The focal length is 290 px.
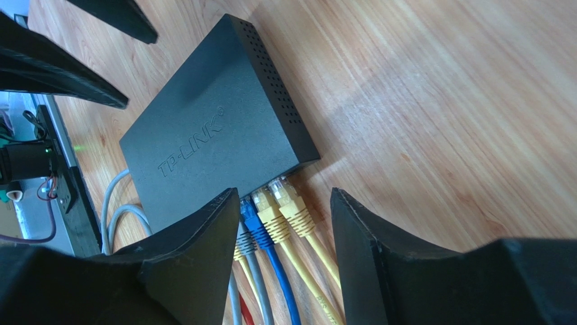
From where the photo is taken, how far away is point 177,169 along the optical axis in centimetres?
21.8

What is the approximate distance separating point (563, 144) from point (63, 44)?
1.882ft

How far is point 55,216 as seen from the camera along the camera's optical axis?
1.862 feet

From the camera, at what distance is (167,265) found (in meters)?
0.062

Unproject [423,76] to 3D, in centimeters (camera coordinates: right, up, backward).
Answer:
(6.4, 3.9, -13.3)

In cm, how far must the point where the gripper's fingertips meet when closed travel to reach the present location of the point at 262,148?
3.3

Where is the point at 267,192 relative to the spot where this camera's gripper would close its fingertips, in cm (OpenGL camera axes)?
(-1.0, -0.2, -3.0)

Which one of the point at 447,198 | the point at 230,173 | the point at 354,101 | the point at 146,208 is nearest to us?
the point at 447,198

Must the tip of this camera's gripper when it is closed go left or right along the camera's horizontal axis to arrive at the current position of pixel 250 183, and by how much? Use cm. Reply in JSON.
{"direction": "left", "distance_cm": 2.0}

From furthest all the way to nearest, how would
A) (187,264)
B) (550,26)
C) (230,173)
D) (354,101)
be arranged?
1. (230,173)
2. (354,101)
3. (550,26)
4. (187,264)

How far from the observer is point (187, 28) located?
9.42 inches

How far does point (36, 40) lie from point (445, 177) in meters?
0.195

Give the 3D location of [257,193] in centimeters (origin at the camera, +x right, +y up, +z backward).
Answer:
(-1.7, -2.0, -17.9)

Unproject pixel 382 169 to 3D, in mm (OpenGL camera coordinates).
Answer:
(51, -4, -151)

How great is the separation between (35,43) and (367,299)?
0.558ft

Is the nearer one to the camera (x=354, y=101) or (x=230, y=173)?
(x=354, y=101)

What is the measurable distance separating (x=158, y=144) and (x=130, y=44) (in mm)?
150

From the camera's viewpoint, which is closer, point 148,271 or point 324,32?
point 148,271

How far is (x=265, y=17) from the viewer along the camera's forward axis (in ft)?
0.611

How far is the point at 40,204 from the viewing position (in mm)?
656

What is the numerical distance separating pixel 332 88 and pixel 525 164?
0.309ft

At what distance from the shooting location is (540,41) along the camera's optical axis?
0.349ft

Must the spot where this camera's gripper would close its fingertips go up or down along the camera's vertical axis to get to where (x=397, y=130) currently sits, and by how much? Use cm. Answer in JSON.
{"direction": "up", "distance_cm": 3.3}

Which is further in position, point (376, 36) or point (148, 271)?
point (376, 36)

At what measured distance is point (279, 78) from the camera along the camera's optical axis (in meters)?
0.182

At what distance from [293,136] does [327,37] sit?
0.190 ft

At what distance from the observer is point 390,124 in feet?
0.477
